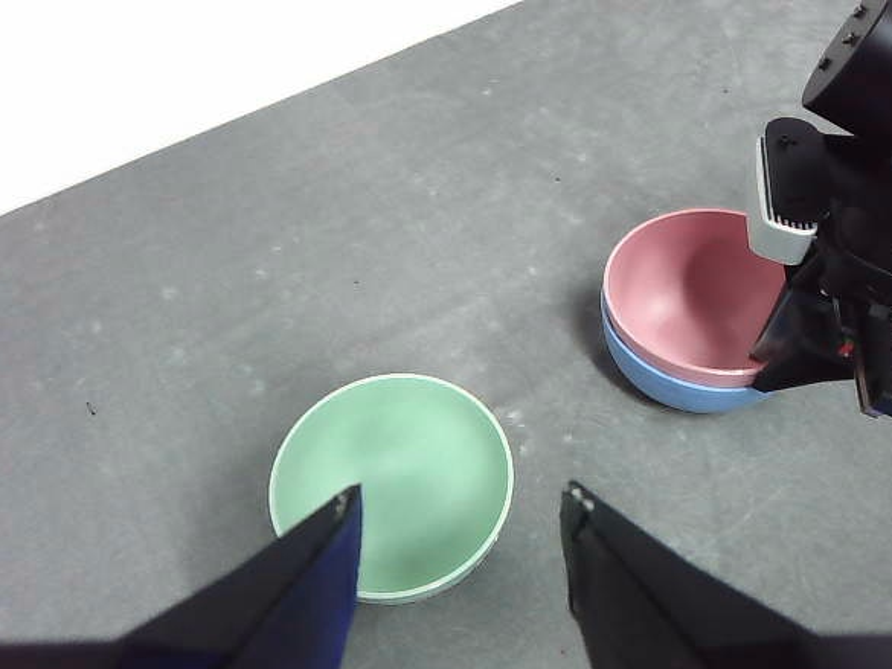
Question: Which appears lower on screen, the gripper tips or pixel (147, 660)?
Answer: pixel (147, 660)

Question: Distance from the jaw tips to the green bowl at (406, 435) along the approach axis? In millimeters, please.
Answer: ~328 mm

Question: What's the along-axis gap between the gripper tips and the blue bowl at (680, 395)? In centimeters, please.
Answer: ~31.7 cm

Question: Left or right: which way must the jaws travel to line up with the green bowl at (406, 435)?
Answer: left

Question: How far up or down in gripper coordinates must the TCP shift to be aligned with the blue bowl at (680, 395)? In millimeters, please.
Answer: 110 mm down

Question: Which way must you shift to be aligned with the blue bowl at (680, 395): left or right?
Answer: right

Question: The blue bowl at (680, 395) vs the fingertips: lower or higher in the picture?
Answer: higher

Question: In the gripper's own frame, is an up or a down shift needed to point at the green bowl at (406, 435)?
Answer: down

